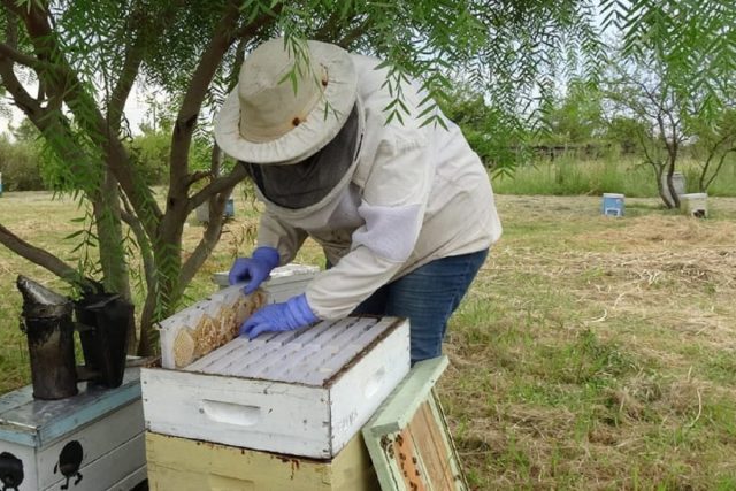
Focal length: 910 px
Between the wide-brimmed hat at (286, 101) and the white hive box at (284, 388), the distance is sixty-seven centimetres.
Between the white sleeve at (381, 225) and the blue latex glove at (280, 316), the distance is thirty-two centimetres.
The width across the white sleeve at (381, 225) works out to fifteen centimetres.
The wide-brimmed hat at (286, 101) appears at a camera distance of two hundred one centimetres.
